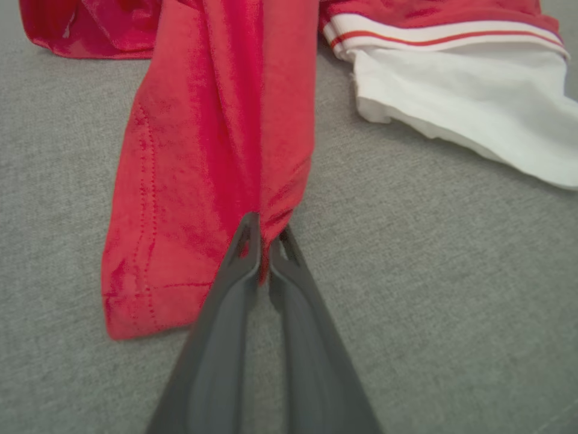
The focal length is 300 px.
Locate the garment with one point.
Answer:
[218, 121]

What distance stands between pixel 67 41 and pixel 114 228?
13.6 centimetres

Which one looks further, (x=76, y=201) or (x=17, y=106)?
(x=17, y=106)

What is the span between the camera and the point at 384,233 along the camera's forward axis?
0.403 ft

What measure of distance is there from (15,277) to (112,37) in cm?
13.7

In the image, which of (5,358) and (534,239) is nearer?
(5,358)

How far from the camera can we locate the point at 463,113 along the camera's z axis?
0.508 feet

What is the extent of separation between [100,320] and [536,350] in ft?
0.526

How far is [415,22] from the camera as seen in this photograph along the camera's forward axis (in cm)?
17.1

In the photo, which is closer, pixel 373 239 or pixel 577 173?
pixel 373 239

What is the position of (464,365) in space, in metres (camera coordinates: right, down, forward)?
(0.062, 0.053, 0.111)

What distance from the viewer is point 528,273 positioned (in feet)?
0.418

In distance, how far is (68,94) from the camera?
14.1cm

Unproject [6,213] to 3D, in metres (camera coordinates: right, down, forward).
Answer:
(-0.115, -0.001, 0.105)

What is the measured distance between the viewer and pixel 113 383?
88 millimetres

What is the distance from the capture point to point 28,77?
0.480 feet

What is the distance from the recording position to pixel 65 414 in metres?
0.082

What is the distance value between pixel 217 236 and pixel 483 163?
5.00 inches
